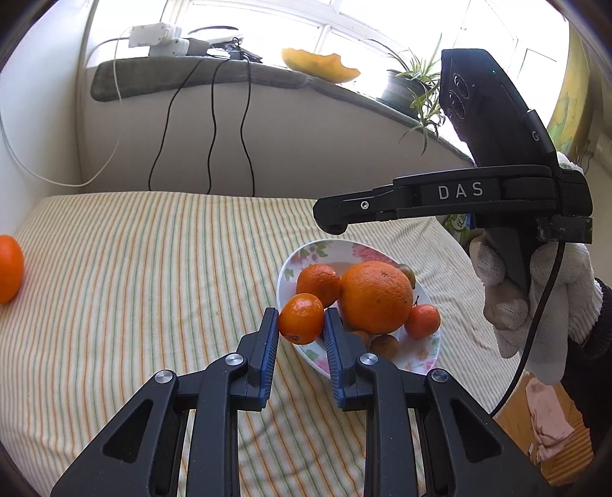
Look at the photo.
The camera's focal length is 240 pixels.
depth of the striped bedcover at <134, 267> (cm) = 19.3
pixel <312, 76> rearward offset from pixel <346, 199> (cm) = 22.1
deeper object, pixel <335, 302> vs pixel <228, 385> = pixel <335, 302>
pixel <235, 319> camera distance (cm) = 19.6
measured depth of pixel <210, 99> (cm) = 32.4
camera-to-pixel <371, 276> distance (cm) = 19.5
